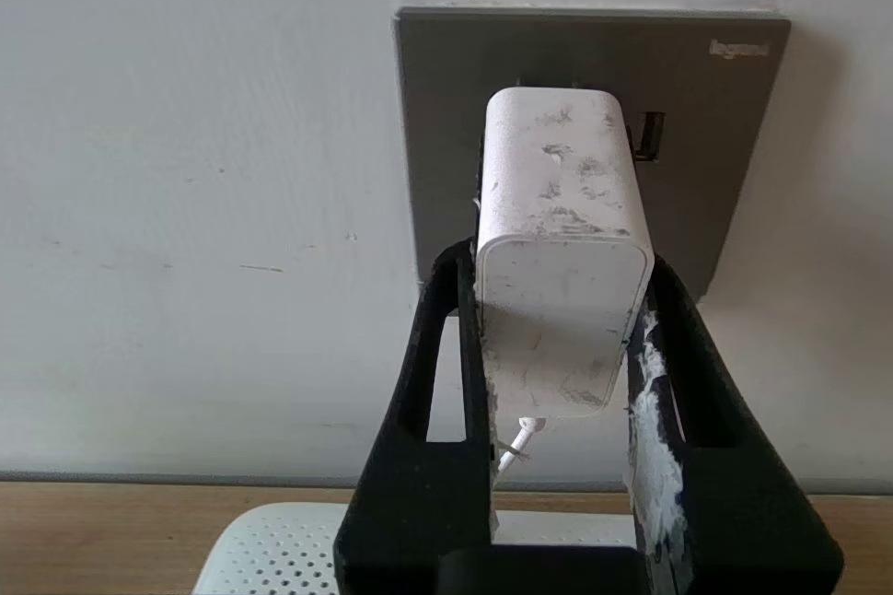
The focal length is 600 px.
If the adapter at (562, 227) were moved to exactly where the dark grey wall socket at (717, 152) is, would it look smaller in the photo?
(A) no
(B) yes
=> B
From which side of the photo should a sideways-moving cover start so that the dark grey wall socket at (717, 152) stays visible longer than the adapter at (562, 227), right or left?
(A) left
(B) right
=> A
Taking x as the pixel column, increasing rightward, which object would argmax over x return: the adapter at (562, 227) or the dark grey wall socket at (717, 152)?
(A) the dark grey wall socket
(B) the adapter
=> A
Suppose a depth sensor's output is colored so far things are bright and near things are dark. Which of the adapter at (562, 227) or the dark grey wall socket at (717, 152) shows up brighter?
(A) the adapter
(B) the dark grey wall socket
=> B
